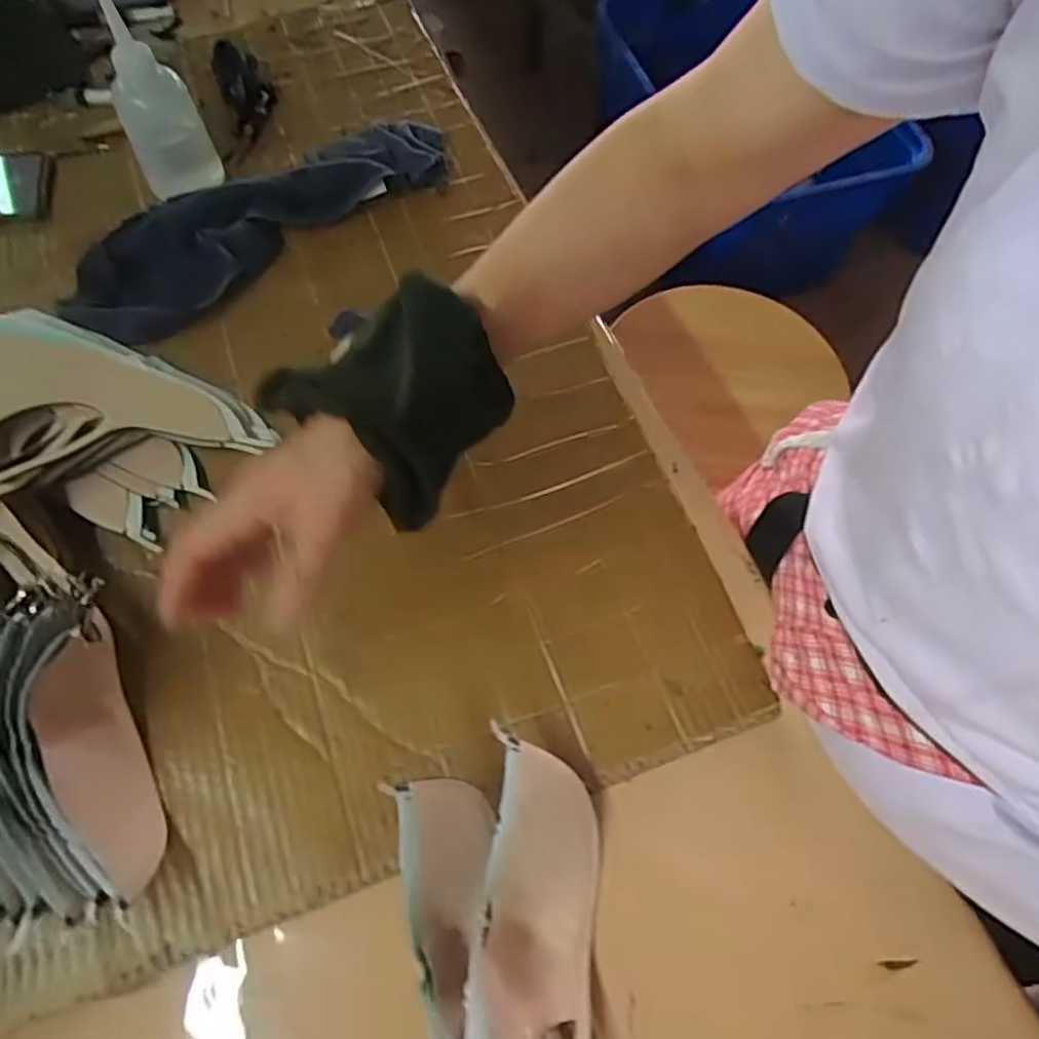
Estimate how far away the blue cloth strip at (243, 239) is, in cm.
61.0
